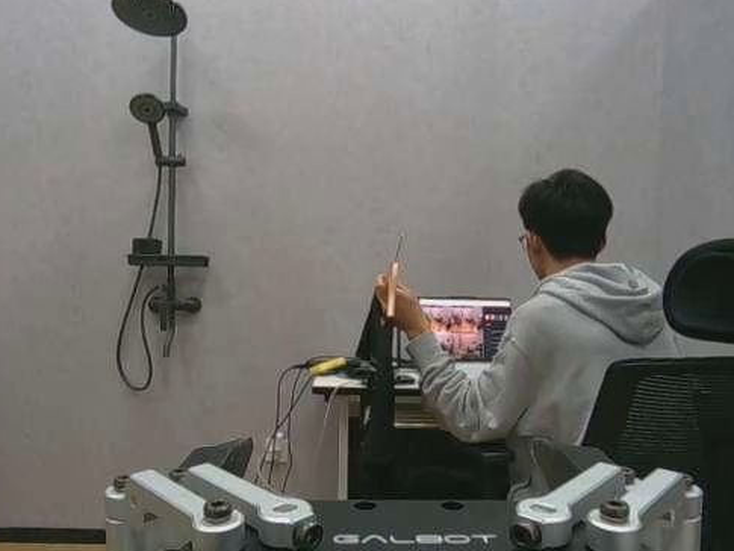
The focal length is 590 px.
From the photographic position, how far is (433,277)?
2.21 m

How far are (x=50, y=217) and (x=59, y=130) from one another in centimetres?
32.1

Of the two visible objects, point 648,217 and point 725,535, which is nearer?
point 725,535

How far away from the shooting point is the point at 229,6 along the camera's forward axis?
2226 millimetres

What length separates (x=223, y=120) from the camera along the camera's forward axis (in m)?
2.22

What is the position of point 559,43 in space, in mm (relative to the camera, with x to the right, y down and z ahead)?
(703, -848, 2215)

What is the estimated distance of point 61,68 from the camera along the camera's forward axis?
2.23 m

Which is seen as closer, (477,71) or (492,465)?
(492,465)

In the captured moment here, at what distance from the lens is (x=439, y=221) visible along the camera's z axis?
2214 mm

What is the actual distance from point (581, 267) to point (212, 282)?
1.42 meters

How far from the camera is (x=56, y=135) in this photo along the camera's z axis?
7.295 feet

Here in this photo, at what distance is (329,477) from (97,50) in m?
1.81

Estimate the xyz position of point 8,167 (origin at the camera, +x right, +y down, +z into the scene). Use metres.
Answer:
(-1.338, -0.403, 2.224)

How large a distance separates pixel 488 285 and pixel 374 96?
81.3 cm

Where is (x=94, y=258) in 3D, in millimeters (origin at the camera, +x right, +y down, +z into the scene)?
(-1019, -64, 2219)

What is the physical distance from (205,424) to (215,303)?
46.2cm

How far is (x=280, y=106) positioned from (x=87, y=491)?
1633 mm

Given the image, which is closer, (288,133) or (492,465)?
(492,465)

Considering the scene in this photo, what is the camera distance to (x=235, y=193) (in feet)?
7.28

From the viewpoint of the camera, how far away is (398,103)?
7.274 feet

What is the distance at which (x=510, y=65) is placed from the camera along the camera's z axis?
87.24 inches
